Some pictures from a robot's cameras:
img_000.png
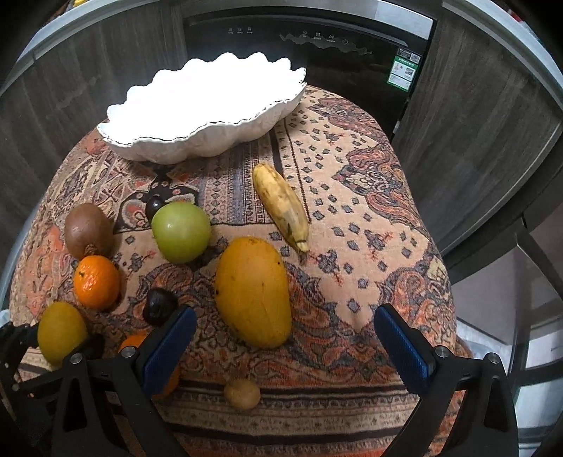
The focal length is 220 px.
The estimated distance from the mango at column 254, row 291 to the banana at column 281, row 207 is 69mm.
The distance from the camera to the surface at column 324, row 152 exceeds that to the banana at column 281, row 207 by 76mm.
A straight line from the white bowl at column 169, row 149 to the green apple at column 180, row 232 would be 87mm long.
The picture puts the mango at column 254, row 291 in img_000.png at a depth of 126mm.
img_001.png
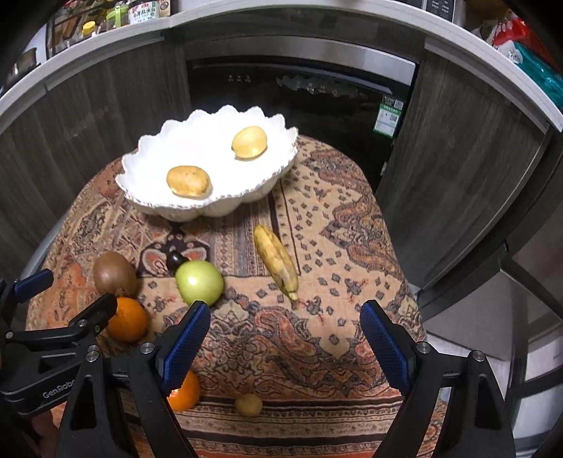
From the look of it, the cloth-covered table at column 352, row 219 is 288mm from the camera.
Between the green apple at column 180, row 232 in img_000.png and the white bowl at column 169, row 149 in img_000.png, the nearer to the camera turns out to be the green apple.
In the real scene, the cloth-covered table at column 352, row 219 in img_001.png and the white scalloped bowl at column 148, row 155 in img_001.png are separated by 356mm, point to point.
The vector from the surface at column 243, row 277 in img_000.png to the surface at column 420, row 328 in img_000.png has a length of 148mm.
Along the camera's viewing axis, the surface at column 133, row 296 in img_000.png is 147mm out.
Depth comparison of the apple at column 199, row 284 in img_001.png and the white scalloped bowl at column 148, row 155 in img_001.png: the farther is the white scalloped bowl.
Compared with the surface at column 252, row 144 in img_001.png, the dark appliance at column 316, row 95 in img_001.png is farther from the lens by 62mm.
